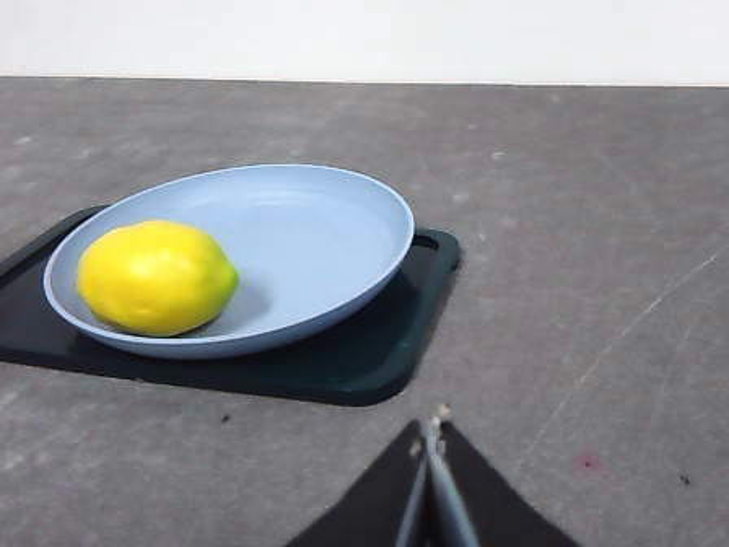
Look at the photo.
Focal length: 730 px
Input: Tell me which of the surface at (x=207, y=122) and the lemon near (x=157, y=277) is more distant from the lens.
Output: the surface at (x=207, y=122)
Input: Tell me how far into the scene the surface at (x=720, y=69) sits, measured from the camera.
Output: 68.3 cm
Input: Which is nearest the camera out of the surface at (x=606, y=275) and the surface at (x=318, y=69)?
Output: the surface at (x=606, y=275)
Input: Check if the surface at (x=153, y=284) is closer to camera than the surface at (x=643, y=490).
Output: no
